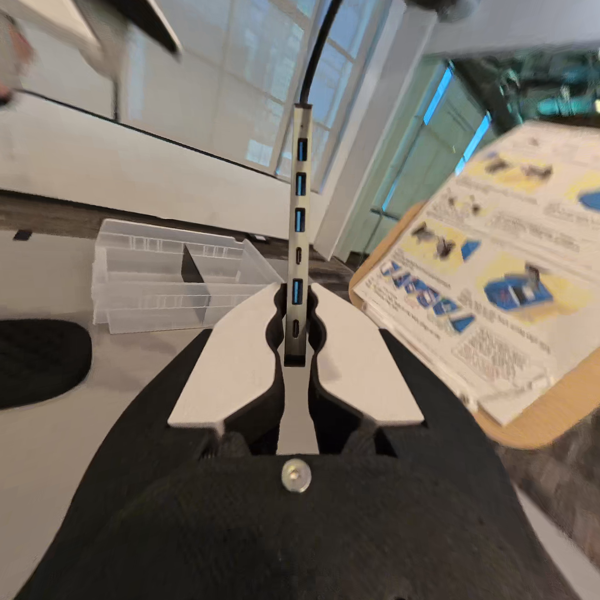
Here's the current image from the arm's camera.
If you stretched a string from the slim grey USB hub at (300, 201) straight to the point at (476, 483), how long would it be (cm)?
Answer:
Best guess: 11.8 cm.
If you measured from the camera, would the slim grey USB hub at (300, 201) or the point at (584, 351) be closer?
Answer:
The slim grey USB hub at (300, 201) is nearer.
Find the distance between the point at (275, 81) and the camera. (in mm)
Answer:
About 2504 mm.
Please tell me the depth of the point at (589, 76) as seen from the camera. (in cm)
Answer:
The camera is 241.1 cm from the point at (589, 76).
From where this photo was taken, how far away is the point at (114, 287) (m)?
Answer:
That's 0.329 m.
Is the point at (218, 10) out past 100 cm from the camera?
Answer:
yep
